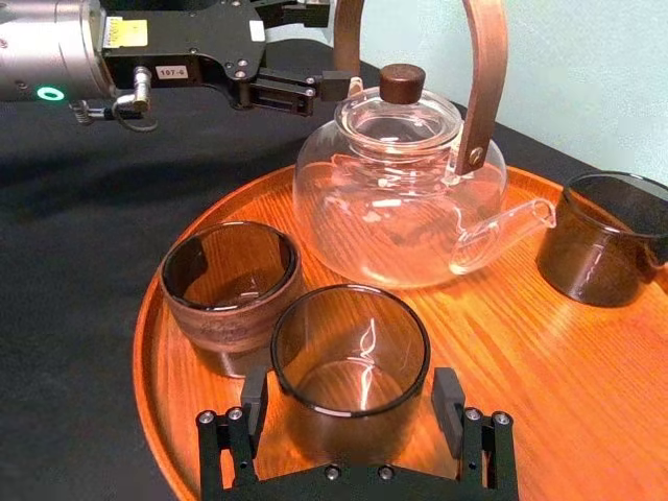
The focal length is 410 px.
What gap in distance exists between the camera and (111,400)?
8.76 inches

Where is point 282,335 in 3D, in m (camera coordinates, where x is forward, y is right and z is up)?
(0.182, -0.024, -0.035)

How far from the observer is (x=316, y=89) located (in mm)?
263

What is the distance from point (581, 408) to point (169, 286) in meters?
0.214

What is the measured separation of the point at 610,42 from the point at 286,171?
0.303 meters

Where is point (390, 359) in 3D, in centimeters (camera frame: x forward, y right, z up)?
(19.8, 2.6, -4.9)

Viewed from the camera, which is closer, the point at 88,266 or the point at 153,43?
the point at 153,43

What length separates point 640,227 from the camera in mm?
252

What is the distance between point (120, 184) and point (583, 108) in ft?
1.483

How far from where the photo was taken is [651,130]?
0.351m

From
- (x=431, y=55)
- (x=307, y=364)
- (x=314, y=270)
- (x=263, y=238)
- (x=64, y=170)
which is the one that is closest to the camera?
(x=307, y=364)

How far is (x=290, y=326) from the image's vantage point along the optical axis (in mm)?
188

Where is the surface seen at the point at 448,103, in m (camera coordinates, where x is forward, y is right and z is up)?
(0.244, 0.067, 0.091)

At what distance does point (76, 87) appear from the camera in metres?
0.248

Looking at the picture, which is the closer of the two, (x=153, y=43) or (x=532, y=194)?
(x=153, y=43)

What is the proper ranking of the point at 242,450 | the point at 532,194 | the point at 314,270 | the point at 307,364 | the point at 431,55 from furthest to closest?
1. the point at 431,55
2. the point at 532,194
3. the point at 314,270
4. the point at 307,364
5. the point at 242,450

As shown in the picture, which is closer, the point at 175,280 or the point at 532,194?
the point at 175,280

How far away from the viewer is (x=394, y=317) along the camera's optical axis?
187mm

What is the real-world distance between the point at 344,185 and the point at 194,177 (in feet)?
0.699

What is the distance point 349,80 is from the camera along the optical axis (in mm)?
266

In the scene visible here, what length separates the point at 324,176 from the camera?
25.0 centimetres

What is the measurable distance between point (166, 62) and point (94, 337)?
0.583 ft

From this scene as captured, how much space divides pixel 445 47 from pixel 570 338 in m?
0.408
